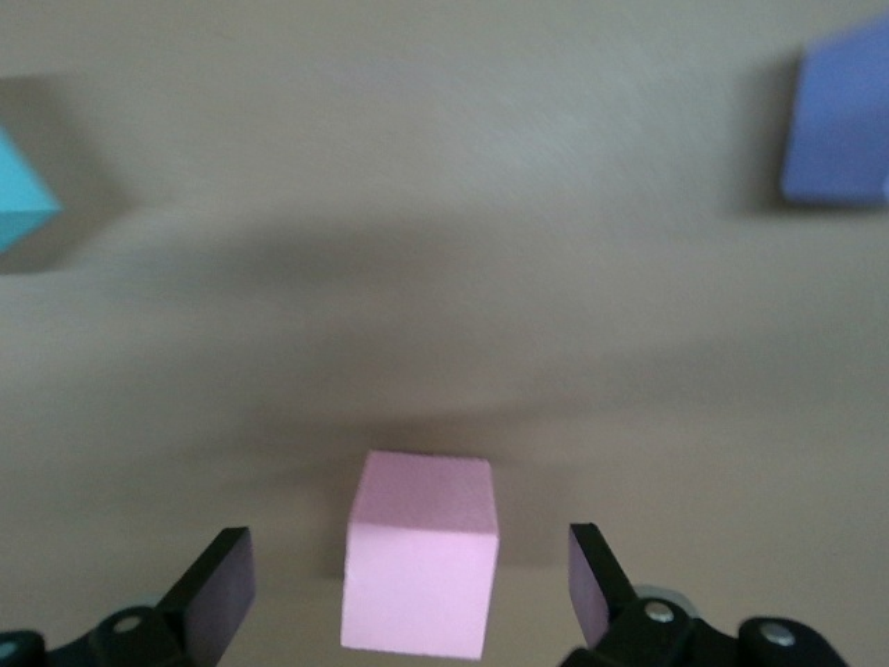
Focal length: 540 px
Query: To drag the blue-purple block at (838, 145) toward the centre of the photo, which way should it be pulled, right or left?
(A) left
(B) right
Result: (A)
Query: If the pink block at (424, 538) were moved slightly leftward in the frame, would it get farther from the blue-purple block at (838, 145) in the image?
(A) yes
(B) no
Result: (A)
